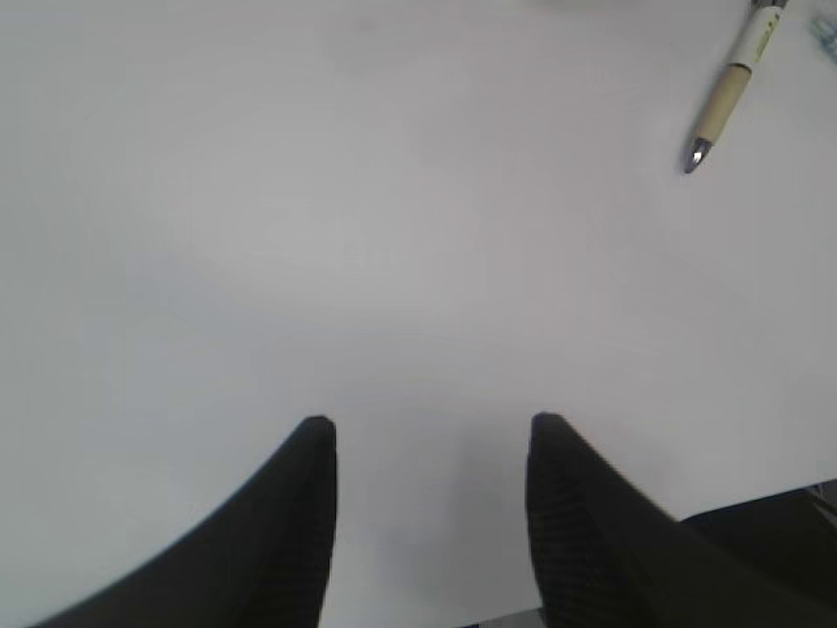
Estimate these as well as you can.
Along where the gripper points, the separation between its tips and the beige pen is 214 mm.
The side-to-side move that centers the gripper on the beige pen is 140 mm right.
